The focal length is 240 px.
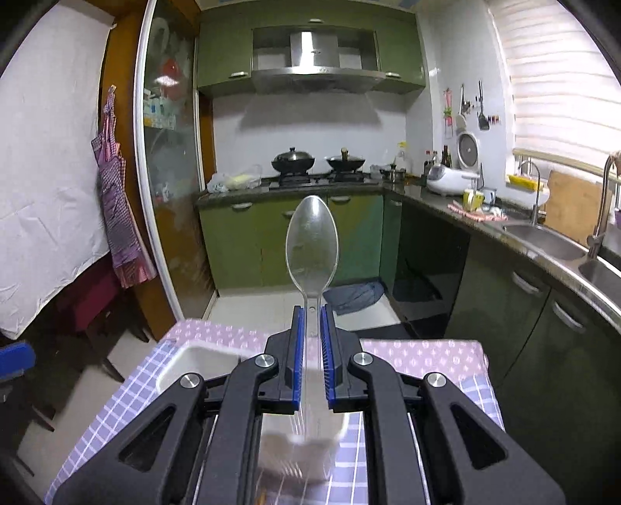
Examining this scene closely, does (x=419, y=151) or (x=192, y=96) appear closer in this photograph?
(x=192, y=96)

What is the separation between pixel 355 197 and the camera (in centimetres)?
154.2

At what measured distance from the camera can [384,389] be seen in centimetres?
6.3

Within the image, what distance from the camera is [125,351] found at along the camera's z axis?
117.9cm

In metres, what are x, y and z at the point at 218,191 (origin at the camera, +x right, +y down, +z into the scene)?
(-0.662, -0.484, 1.639)

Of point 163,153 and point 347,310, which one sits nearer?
point 163,153

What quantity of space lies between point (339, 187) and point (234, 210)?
27.71 inches

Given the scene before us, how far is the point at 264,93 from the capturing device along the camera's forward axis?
1.65 meters

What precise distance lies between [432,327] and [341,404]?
1.21m

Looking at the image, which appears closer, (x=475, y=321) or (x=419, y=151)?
(x=475, y=321)

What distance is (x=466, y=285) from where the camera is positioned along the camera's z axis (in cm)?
77.7

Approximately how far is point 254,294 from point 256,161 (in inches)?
43.60

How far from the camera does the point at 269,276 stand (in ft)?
5.75

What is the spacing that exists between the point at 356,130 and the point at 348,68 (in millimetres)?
652

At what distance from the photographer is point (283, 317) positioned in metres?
1.58

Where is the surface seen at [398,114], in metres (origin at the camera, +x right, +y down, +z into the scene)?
(0.824, -1.306, 1.806)

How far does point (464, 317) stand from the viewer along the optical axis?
78.9 centimetres
